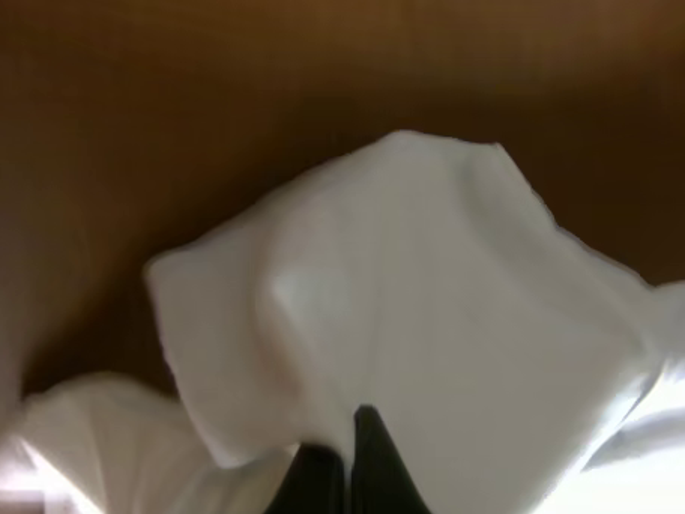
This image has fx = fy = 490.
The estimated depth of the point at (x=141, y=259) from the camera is 18.6 cm.
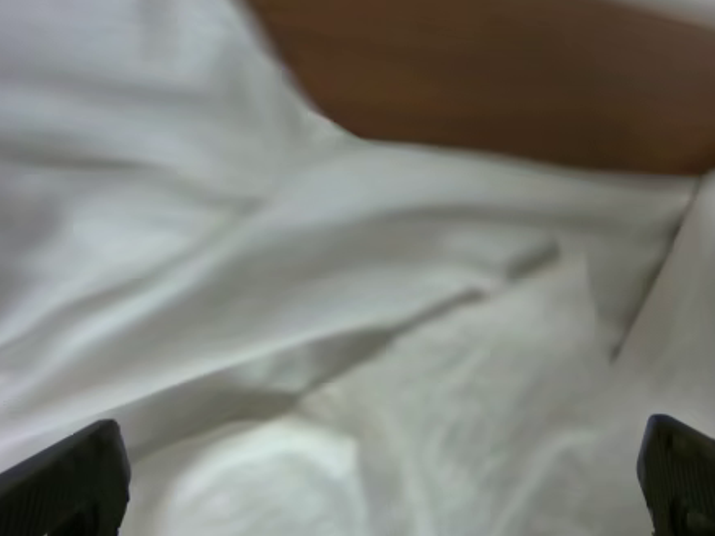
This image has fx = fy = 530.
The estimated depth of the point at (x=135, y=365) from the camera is 18.8 cm.
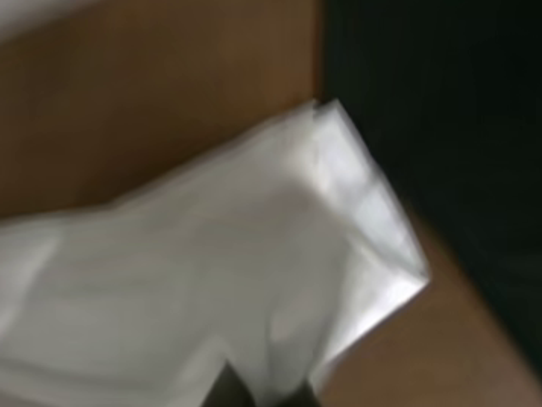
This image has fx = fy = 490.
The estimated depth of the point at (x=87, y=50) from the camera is 37.4 cm.
